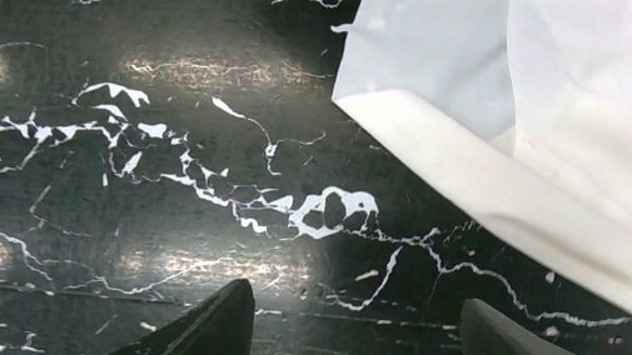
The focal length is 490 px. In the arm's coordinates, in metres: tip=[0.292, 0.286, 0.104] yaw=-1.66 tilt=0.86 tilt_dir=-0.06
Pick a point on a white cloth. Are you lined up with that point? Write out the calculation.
White cloth: pixel (562, 84)
Going straight down, the gripper lands at: (359, 283)
Error right in the image ≈ 0.097 m
Error up in the image ≈ 0.096 m
Image right, in the arm's axes = (cos(yaw), sin(yaw)) = (cos(-1.66), sin(-1.66)) = (-0.089, -0.996)
Image up, in the arm's axes = (-sin(yaw), cos(yaw)) = (0.996, -0.089)
Move = error right · image right + error up · image up = 0.097 · (-0.089, -0.996) + 0.096 · (0.996, -0.089) = (0.087, -0.105) m
Goal = tip + move = (0.292, 0.286) + (0.087, -0.105) = (0.379, 0.181) m
Distance to move = √(0.087² + (-0.105)²) = 0.136 m
Lined up (within 0.02 m)? 0.136 ≥ 0.02, so no
